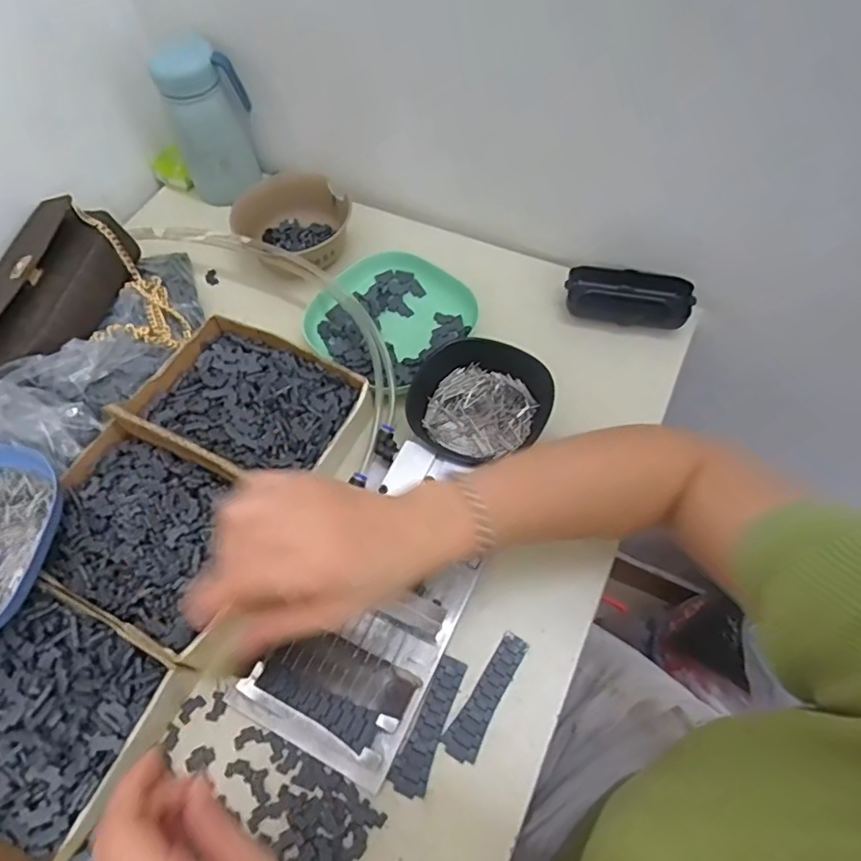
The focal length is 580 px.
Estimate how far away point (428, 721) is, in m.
0.38
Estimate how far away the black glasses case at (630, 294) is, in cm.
53.8
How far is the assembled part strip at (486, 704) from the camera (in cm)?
38.7
